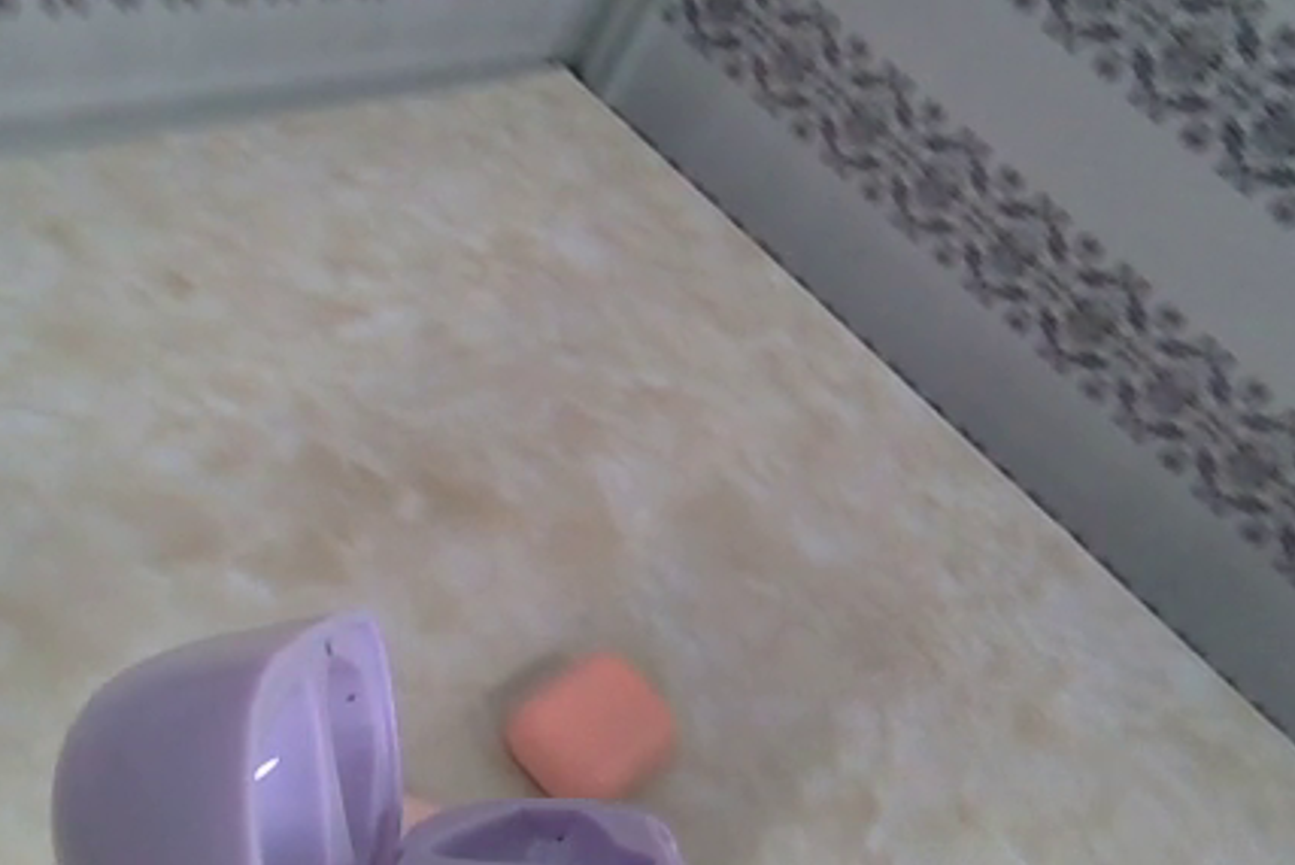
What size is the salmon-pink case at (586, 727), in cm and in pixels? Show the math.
True size ≈ 4.7 cm
Endpoints: (547, 682), (639, 787)
Size in the image = √((639 - 547)² + (787 - 682)²) = 140 px
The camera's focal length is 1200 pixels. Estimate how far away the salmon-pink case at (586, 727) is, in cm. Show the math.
Distance from the camera = focal length × true size / size in the image = 1200 × 4.7 / 140 = 40.3 cm
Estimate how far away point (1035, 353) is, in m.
0.709
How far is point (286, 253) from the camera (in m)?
0.515
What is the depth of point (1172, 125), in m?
0.623
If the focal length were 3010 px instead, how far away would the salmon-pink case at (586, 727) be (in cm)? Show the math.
Distance from the camera = focal length × true size / size in the image = 3010 × 4.7 / 140 = 101.0 cm
